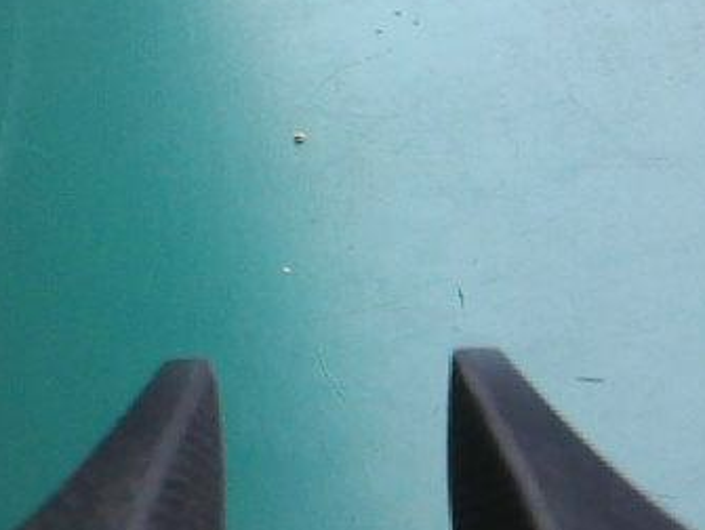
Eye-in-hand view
Input: Give the depth of the surface at [440, 528] relative to the camera.
1) 0.160 m
2) 0.311 m
Output: 2
Input: please estimate depth for the surface at [15, 385]
1) 0.764 m
2) 0.072 m
3) 0.348 m
4) 0.158 m
Output: 3
Input: Please report the distance between the lens and the surface at [447, 171].
1) 0.745 m
2) 0.376 m
3) 0.529 m
Output: 2
Input: Compute the depth of the surface at [276, 331] in camera coordinates.
1) 0.647 m
2) 0.348 m
Output: 2
